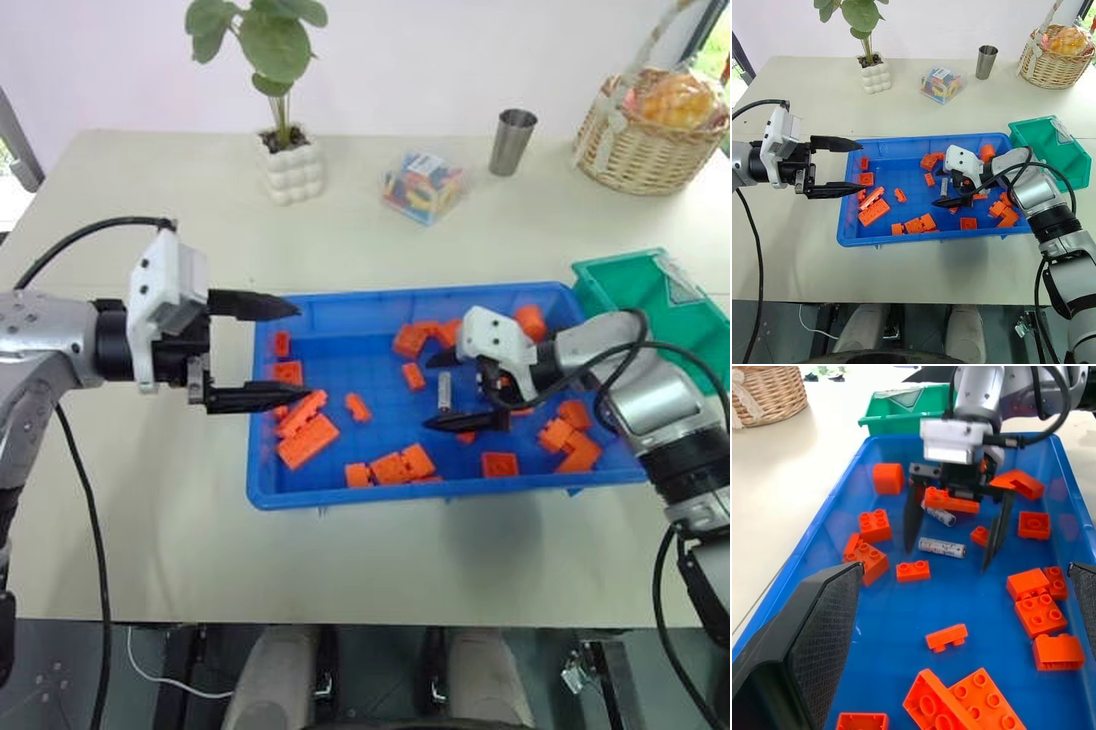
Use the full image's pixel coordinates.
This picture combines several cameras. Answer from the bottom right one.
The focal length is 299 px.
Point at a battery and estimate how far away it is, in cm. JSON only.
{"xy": [943, 547], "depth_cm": 28.2}
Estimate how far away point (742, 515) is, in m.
0.379
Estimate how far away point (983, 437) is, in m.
0.221
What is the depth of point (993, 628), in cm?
23.2
